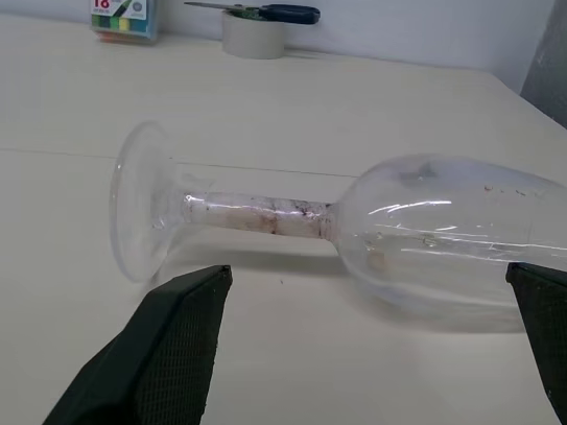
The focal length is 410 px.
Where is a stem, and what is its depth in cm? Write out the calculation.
Location: (269, 215)
Opposite edges: (183, 206), (333, 222)
Span in the image = sqrt((333 - 183)^2 + (222 - 206)^2) = 151 px
Actual span: about 7.1 cm
Distance from the camera = focal length * actual span / span in the image = 410 * 7.1 / 151 = 19.3 cm
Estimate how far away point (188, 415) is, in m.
0.07
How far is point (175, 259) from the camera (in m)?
0.21
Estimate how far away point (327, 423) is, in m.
0.15
